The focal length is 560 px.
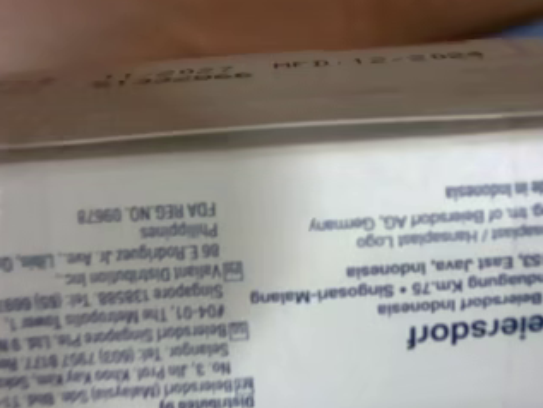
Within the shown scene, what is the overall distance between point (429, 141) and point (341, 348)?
2.3cm

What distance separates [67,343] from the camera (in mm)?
58

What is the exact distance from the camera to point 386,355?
0.058 meters

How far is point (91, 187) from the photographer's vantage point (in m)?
0.052

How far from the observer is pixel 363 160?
50 mm

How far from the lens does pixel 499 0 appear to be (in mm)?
183

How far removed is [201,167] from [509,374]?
40 millimetres

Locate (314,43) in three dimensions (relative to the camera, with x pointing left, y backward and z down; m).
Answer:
(-0.015, -0.192, -0.056)

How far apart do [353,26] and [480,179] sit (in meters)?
0.151

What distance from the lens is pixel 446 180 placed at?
0.051m

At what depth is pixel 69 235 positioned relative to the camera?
0.053 metres

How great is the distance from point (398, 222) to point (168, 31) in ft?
0.533

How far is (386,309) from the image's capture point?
5.6 centimetres

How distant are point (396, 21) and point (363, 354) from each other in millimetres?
156

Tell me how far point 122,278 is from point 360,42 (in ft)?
0.513

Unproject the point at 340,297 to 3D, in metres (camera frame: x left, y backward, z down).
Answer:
(-0.007, -0.055, 0.009)

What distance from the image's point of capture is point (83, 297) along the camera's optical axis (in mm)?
56

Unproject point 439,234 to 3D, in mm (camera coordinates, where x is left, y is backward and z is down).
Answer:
(-16, -52, 3)
